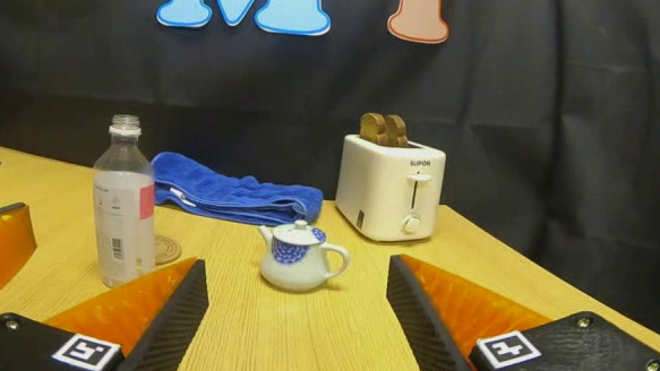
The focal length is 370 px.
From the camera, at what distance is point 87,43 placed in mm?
564

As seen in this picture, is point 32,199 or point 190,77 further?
point 190,77

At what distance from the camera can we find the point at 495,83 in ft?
2.40

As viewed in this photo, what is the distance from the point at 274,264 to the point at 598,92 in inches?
27.45

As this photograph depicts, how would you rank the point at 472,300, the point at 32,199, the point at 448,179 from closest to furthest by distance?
the point at 472,300, the point at 32,199, the point at 448,179

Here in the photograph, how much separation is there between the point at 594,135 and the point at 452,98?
340 mm

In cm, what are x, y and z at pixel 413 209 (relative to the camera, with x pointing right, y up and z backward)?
(13.0, -4.6, -55.5)

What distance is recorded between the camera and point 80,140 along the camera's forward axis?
64.1cm

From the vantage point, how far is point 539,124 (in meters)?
0.69

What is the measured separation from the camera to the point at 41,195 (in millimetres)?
476

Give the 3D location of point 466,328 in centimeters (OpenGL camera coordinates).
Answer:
(4.4, -5.4, -10.4)

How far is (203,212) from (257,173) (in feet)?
0.62

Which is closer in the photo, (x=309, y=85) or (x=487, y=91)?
(x=309, y=85)

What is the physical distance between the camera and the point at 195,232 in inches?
20.05

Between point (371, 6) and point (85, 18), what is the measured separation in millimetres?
614

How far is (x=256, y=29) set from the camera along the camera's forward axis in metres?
0.63

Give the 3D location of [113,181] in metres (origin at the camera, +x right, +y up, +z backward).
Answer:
(-0.188, -0.005, -0.279)

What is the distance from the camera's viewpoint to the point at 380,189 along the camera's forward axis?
21.42 inches

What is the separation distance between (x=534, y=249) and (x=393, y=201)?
0.43m

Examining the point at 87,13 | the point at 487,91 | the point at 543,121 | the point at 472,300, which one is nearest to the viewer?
the point at 472,300

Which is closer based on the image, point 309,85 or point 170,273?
point 170,273

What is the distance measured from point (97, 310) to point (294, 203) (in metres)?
0.49

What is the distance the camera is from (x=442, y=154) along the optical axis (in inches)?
21.46
